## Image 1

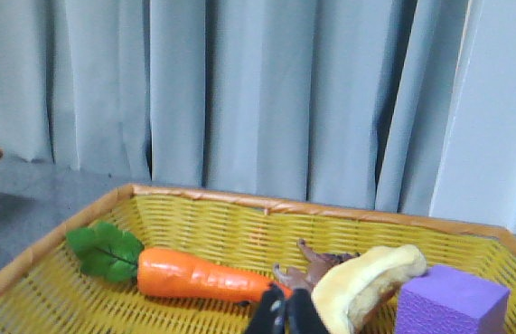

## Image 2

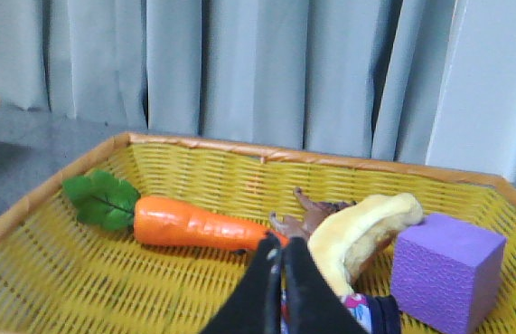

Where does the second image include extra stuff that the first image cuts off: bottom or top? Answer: bottom
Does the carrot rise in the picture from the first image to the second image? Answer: yes
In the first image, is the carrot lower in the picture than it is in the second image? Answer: yes
